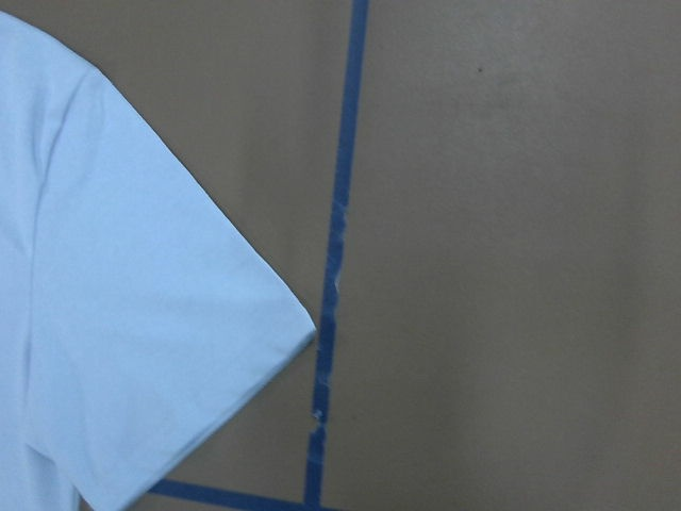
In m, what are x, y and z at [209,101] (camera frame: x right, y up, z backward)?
(-0.087, 0.099, -0.321)

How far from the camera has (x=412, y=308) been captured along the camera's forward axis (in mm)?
287

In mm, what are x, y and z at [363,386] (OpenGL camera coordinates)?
(13, -78, -288)

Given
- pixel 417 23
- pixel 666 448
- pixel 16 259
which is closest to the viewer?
pixel 666 448

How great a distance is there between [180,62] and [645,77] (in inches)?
11.20

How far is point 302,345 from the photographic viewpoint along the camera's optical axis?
29.3 centimetres

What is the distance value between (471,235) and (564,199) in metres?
0.055

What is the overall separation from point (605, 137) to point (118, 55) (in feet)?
1.033

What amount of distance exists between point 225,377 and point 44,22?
28.2cm

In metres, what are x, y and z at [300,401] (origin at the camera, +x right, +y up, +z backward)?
(-0.025, -0.088, -0.293)

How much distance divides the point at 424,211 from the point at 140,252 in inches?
7.06

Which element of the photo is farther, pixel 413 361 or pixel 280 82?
pixel 280 82

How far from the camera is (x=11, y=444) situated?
310 mm

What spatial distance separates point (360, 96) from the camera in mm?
304

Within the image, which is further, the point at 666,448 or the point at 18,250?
the point at 18,250

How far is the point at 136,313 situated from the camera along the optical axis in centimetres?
30.9

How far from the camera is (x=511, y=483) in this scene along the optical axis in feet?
0.888

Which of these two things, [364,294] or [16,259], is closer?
[364,294]

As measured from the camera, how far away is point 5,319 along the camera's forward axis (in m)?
0.326

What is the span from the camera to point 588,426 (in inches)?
10.49

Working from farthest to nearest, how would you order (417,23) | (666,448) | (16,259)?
1. (16,259)
2. (417,23)
3. (666,448)

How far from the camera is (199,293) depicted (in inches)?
11.97

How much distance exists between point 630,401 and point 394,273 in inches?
5.68
